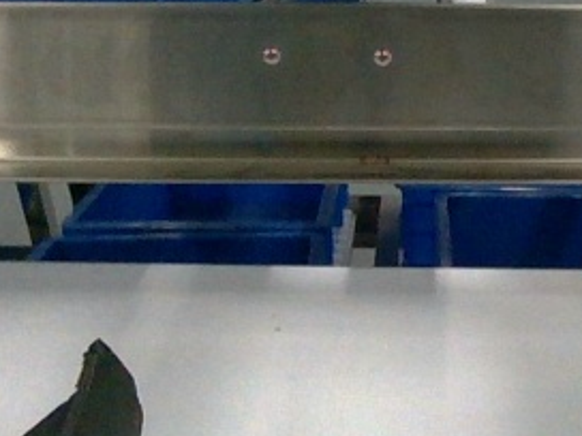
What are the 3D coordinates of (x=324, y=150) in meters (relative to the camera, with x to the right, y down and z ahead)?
(0.019, -0.036, 0.468)

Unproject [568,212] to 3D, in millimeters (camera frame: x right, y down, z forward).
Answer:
(396, -7, 1200)

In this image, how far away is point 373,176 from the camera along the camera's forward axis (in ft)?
1.549

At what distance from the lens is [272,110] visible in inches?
18.18

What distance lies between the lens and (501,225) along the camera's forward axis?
121.8 centimetres

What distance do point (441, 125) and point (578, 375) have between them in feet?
0.511

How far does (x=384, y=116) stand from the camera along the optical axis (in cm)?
45.9

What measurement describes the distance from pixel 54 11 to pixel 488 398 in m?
0.294

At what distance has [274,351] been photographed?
0.494 metres

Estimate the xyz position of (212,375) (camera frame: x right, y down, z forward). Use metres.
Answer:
(-0.041, 0.085, 0.483)

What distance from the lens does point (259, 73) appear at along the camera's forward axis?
452 mm

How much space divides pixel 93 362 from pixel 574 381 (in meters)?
0.390

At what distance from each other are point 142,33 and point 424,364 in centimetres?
22.9

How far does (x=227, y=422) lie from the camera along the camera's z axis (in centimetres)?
45.1

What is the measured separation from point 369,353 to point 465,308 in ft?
0.227

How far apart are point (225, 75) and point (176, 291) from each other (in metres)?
0.158

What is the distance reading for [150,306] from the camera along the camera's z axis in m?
0.542

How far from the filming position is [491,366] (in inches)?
18.40
